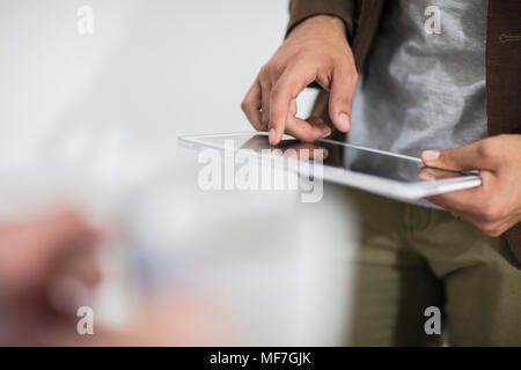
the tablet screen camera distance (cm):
54.0
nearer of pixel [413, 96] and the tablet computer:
tablet computer
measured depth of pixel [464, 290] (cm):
59.1
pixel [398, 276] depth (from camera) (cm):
67.3
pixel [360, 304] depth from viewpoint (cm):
69.0
